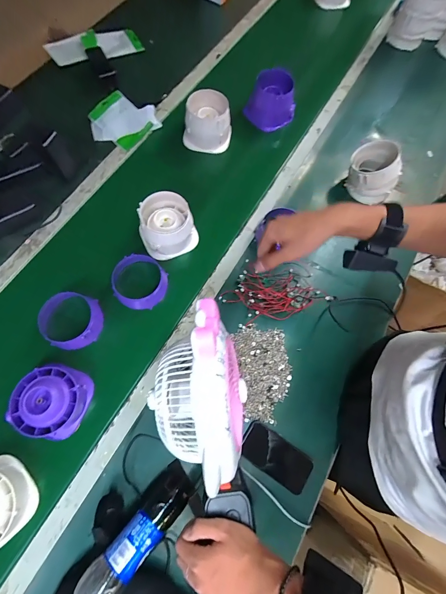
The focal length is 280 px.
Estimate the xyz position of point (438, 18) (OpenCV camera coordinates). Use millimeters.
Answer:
(758, -983, 980)

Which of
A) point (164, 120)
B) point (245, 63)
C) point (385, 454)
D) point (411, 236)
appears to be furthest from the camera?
point (245, 63)

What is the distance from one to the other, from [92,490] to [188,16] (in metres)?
1.54

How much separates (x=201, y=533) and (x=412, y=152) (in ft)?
3.72

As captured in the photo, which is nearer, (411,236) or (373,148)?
(411,236)

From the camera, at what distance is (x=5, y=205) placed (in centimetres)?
66.3

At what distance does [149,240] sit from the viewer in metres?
0.68

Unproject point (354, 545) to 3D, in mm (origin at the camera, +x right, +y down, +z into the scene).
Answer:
(217, 411, 458)

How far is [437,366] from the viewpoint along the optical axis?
15.32 inches

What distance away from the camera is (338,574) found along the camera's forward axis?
1.176 ft

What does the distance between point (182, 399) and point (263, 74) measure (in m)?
0.90

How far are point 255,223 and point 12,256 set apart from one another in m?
0.62

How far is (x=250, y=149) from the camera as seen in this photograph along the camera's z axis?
2.972ft

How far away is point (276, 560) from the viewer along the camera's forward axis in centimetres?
35.8

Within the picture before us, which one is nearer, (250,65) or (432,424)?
(432,424)

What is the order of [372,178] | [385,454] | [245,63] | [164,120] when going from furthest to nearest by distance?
[245,63] → [164,120] → [372,178] → [385,454]

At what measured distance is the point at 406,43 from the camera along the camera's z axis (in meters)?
1.03

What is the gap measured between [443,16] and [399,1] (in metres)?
0.30

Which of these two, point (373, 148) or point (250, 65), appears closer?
point (373, 148)

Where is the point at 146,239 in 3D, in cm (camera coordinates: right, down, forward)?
(-18.5, -14.0, 67.8)

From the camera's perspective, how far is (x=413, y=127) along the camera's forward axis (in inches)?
35.36

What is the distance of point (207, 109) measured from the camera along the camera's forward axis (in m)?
0.80

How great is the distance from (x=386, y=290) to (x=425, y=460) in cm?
42.7
